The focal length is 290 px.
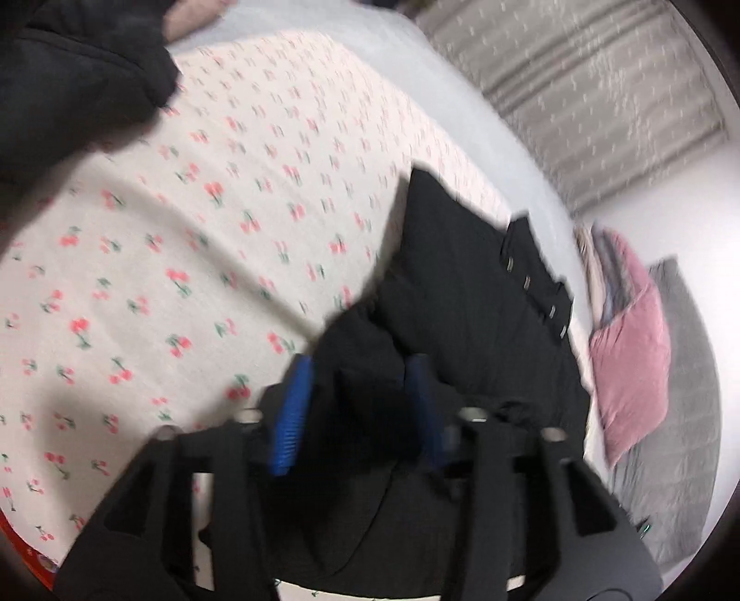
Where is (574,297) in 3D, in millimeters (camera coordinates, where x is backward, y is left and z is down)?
(-604, -583, 12)

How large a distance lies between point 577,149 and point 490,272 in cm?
225.2

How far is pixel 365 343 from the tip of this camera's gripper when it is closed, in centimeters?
5.2

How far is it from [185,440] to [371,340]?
13.4 centimetres

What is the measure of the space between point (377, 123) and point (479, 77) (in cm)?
196.3

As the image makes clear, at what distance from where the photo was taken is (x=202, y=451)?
6.5cm

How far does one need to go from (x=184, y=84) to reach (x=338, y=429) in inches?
12.66

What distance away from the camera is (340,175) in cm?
24.9

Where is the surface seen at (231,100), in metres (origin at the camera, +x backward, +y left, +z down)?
(-0.206, 0.121, -0.184)

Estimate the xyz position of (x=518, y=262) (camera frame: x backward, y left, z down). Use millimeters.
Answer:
(-354, -227, -43)

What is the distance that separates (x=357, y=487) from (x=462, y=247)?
228mm

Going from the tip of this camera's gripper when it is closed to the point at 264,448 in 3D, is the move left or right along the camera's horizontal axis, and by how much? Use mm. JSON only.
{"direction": "left", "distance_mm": 25}

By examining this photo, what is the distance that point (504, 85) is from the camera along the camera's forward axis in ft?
4.700

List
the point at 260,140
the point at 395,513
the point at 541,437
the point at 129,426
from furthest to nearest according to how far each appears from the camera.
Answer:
the point at 260,140 → the point at 395,513 → the point at 129,426 → the point at 541,437

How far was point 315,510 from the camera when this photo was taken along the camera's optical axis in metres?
0.126

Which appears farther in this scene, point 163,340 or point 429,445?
point 163,340

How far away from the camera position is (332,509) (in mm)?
130

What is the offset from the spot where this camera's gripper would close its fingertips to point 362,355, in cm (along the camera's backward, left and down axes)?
(-4.7, -0.3, 0.5)

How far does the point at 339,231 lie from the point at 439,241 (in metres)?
0.090

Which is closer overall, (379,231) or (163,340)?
(163,340)

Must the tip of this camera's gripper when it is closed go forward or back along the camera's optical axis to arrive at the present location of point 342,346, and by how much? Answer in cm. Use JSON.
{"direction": "forward", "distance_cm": 4.6}

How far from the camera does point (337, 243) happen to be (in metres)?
0.220

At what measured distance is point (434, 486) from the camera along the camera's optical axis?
16.9 centimetres

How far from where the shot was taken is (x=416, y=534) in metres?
0.146

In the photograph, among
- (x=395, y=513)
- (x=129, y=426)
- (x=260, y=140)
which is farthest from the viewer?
(x=260, y=140)

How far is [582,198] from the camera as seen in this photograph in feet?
5.658
